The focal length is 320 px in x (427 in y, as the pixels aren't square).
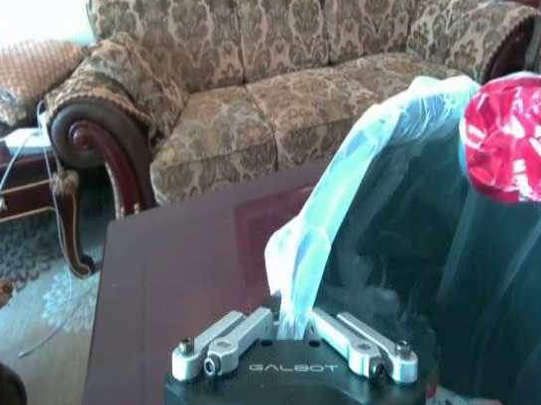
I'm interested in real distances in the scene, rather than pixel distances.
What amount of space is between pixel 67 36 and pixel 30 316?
3.822ft

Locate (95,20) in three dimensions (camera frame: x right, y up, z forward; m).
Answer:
(-0.868, 0.679, 1.565)

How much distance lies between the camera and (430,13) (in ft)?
6.277

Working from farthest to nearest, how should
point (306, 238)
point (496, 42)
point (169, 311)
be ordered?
point (496, 42), point (169, 311), point (306, 238)

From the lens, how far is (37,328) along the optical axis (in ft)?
4.402

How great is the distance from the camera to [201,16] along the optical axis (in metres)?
1.682

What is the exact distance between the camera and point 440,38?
1.814m

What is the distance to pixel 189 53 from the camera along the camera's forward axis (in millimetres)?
1701

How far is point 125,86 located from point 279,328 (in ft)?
4.395

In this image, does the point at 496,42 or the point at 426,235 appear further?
the point at 496,42

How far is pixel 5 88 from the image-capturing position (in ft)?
4.457

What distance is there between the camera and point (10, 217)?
1289 millimetres

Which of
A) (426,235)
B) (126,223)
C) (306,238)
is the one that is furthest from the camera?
(126,223)

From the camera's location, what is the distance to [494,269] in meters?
0.261

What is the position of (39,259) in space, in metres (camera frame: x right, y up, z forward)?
(-1.183, -0.221, 1.620)

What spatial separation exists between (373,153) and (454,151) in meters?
0.096

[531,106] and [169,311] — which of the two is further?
[169,311]

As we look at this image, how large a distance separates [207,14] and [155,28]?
27.7 centimetres

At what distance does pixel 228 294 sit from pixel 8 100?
1.356 m

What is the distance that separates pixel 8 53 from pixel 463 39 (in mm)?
2260

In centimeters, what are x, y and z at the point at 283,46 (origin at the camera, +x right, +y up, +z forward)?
(7.7, 67.4, 183.2)

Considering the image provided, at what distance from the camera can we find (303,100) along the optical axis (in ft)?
4.967

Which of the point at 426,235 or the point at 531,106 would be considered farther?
the point at 426,235
